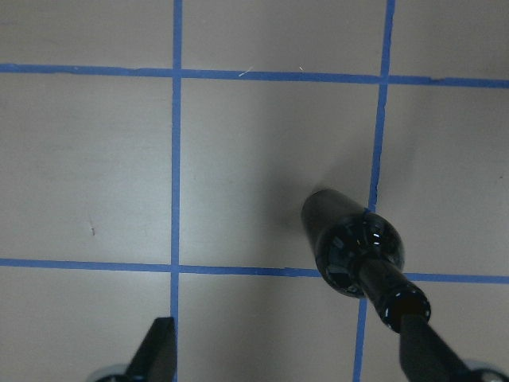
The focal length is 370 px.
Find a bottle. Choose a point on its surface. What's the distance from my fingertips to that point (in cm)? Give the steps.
Where the fingertips would meet: at (285, 324), depth ≈ 16.0 cm
Bottle: at (355, 246), depth ≈ 28.3 cm
Ahead = object depth - fingertip depth = 28.3 - 16.0 = 12.3 cm
Right of the fingertips ≈ 6.3 cm
Down from the fingertips ≈ -1.5 cm
Total distance = sqrt(ahead^2 + right^2 + down^2) = sqrt(12.3^2 + 6.3^2 + (-1.5)^2) = 13.9 cm
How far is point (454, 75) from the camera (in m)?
0.426
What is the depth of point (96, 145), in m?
0.445
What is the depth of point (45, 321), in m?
0.481
